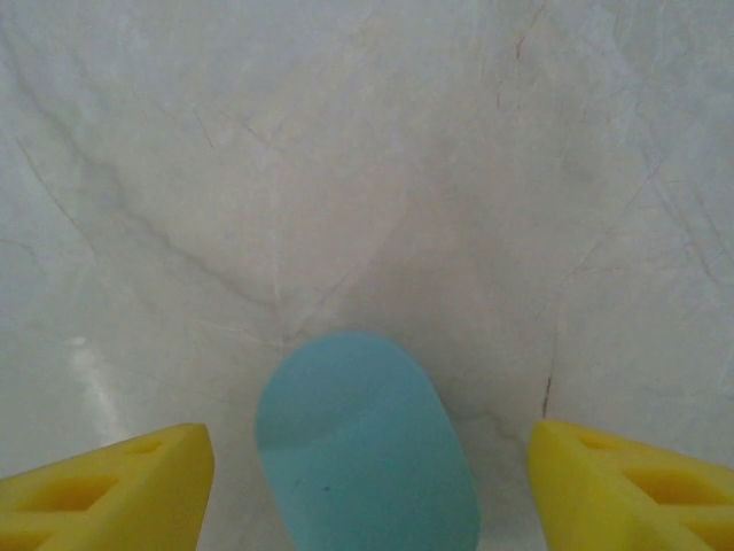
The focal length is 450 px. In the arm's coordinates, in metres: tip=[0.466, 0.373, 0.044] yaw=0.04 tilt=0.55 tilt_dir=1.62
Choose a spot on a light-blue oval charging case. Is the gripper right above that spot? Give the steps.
Light-blue oval charging case: at (362, 458)
Going straight down, the gripper lands at: (368, 447)
Error right in the picture: about -0.001 m
Error up in the picture: about -0.002 m
Picture right, in the arm's axes = (cos(yaw), sin(yaw)) = (cos(0.04), sin(0.04)) = (0.999, 0.040)
Picture up, in the arm's axes = (-sin(yaw), cos(yaw)) = (-0.040, 0.999)
Move = error right * picture right + error up * picture up = -0.001 * (0.999, 0.040) + (-0.002) * (-0.040, 0.999) = (-0.001, -0.002) m
Target = tip + move = (0.466, 0.373) + (-0.001, -0.002) = (0.465, 0.371) m
Distance to move = sqrt((-0.001)^2 + (-0.002)^2) = 0.002 m
Lined up (within 0.02 m)? 0.002 < 0.02, so yes
